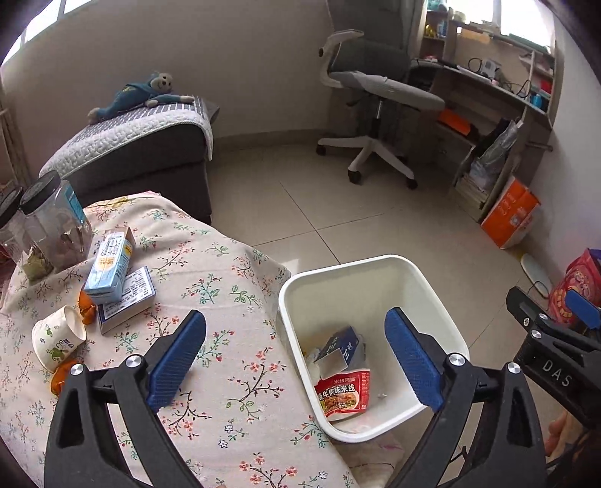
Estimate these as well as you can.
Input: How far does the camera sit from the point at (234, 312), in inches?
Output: Depth: 10.2 inches.
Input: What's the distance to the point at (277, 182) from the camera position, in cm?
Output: It's 97.2 centimeters away.
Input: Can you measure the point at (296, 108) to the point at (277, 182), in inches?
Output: Estimated: 22.2 inches.
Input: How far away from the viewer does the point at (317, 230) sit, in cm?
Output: Roughly 77.8 centimeters from the viewpoint.
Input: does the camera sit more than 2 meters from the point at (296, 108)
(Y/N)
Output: N.
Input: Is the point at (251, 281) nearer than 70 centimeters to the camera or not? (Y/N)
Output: Y.
